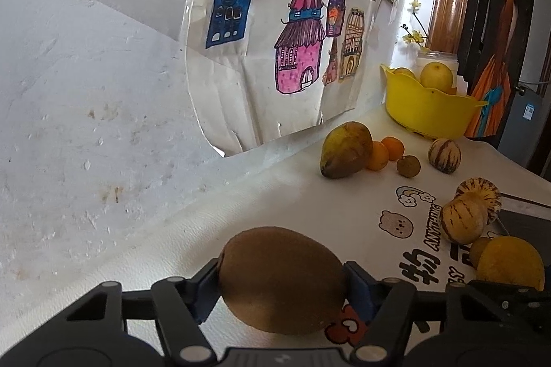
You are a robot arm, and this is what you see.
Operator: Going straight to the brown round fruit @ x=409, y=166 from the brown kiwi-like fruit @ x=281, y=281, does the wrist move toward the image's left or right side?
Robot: Right.
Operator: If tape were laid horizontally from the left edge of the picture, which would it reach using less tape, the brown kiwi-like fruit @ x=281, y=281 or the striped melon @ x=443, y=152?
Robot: The brown kiwi-like fruit.
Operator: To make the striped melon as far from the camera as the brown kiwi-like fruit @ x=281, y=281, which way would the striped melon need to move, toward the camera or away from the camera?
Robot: Toward the camera.
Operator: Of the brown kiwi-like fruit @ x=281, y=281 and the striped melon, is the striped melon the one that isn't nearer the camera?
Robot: Yes.
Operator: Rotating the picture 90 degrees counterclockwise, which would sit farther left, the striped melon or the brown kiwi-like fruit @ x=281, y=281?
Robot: The striped melon.
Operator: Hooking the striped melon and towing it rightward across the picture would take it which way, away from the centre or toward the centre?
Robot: Away from the centre.
